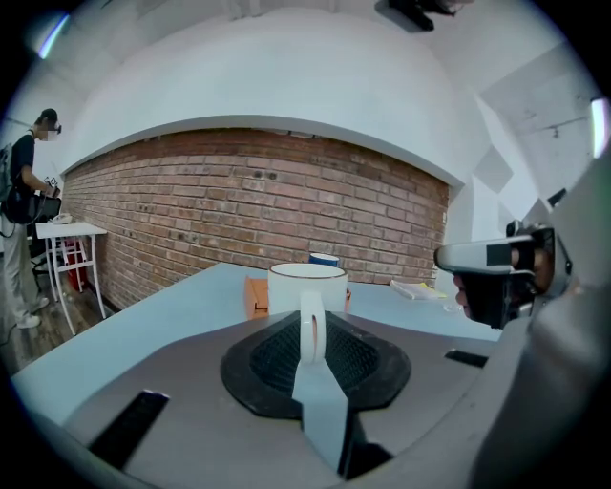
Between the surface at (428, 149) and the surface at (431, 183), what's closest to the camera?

surface at (428, 149)

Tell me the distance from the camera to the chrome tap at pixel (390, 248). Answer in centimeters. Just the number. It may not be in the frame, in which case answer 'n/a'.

n/a

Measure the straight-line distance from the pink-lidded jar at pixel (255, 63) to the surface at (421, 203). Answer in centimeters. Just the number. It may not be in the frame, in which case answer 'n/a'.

n/a

